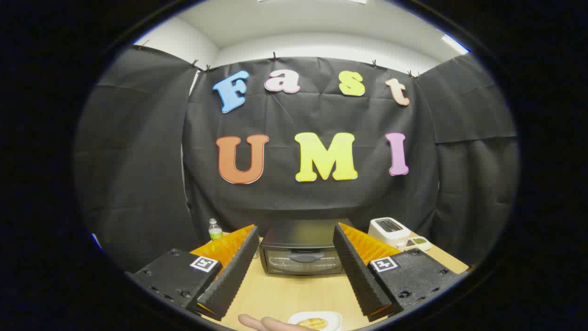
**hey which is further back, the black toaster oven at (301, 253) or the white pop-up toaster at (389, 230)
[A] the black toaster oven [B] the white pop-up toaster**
[B] the white pop-up toaster

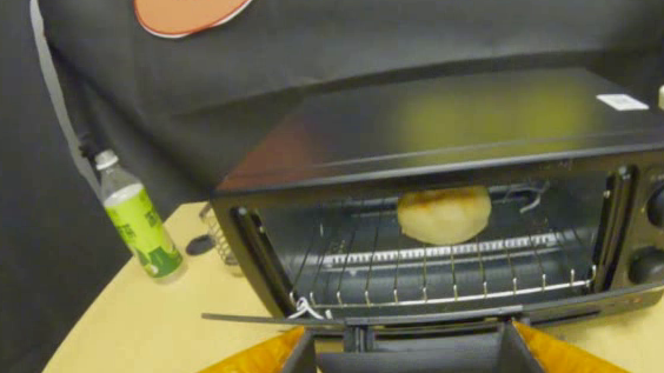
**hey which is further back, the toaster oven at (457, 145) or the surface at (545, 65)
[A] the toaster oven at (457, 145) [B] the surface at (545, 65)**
[B] the surface at (545, 65)

